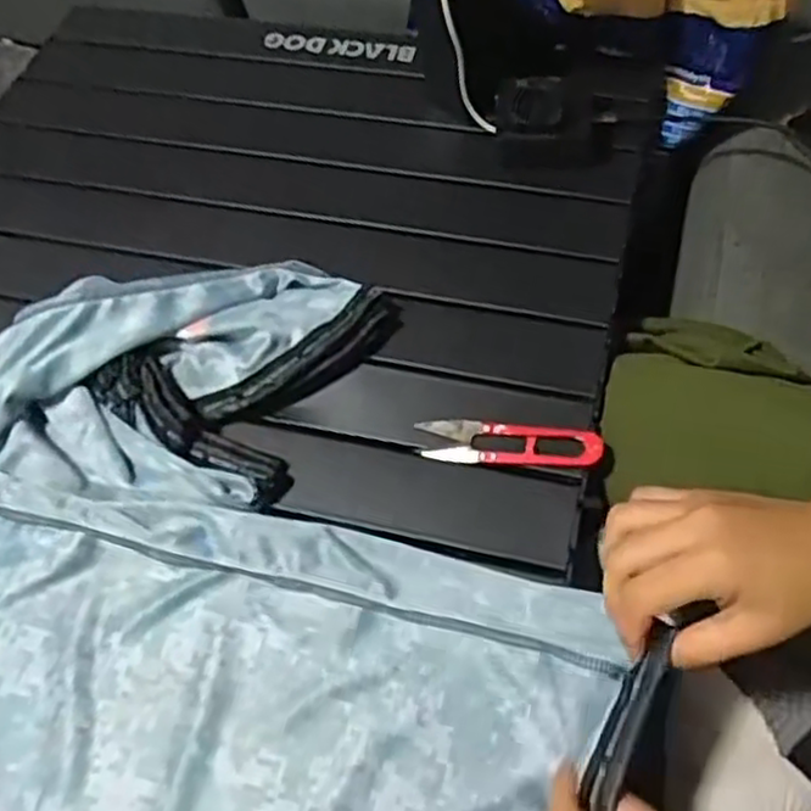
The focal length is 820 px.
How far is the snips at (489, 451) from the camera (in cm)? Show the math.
Endpoints: (416, 429), (604, 443)
True span ≈ 12.2 cm
Span in the image = √((604 − 416)² + (443 − 429)²) = 189 px
Distance from the camera = focal length × true span / span in the image = 820 × 12.2 / 189 = 52.9 cm
